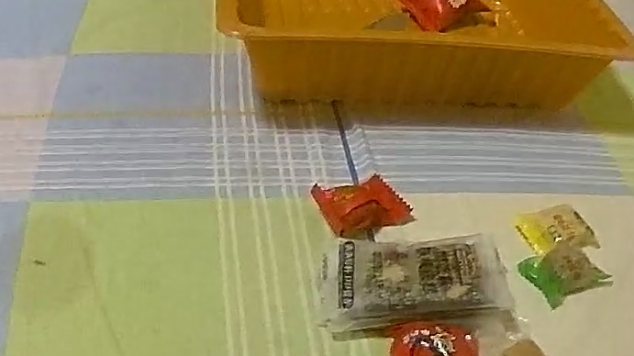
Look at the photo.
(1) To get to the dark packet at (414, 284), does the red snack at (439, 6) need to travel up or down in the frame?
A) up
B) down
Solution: B
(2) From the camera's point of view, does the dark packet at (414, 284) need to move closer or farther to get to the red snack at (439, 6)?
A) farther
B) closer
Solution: A
